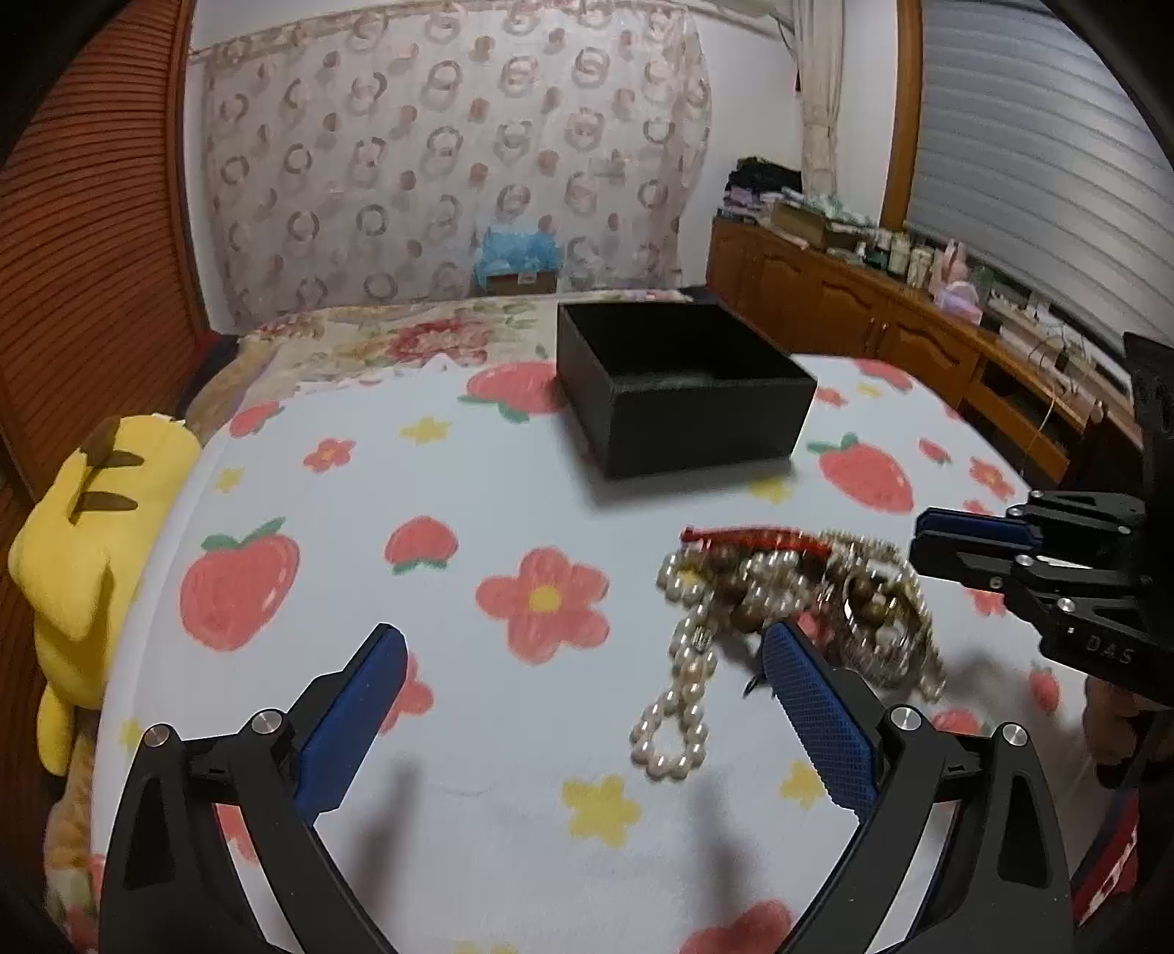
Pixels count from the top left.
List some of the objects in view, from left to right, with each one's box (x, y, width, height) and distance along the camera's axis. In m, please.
- blue plastic bag: [474, 227, 88, 61]; 1.767 m
- cardboard box: [478, 271, 80, 25]; 1.754 m
- black open box: [557, 302, 260, 176]; 0.208 m
- white pearl necklace: [630, 553, 88, 227]; 0.165 m
- red bead bracelet: [679, 527, 152, 31]; 0.188 m
- wooden cabinet: [707, 220, 45, 93]; 1.895 m
- folded clothes stack: [718, 157, 84, 65]; 1.607 m
- wooden cabinet: [741, 241, 71, 111]; 1.668 m
- cardboard box: [770, 200, 58, 50]; 1.354 m
- wooden cabinet: [794, 269, 91, 88]; 1.337 m
- cardboard box: [825, 221, 47, 31]; 1.308 m
- wooden cabinet: [875, 300, 103, 107]; 1.078 m

